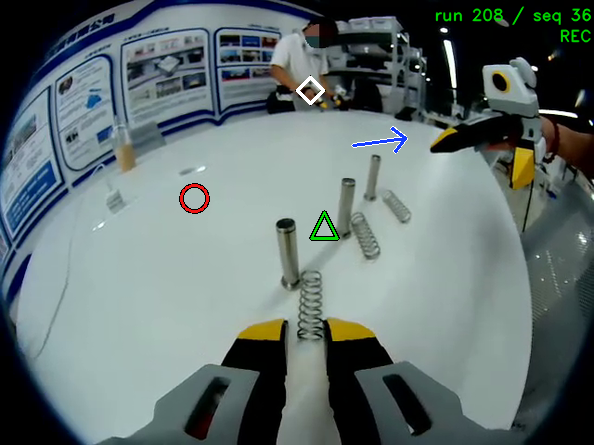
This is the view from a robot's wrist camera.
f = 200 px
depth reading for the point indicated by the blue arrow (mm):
593
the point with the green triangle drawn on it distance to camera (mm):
205
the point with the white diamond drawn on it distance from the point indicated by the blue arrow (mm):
760
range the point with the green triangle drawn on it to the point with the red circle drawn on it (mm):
194
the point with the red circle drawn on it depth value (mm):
260
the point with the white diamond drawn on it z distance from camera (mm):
1026
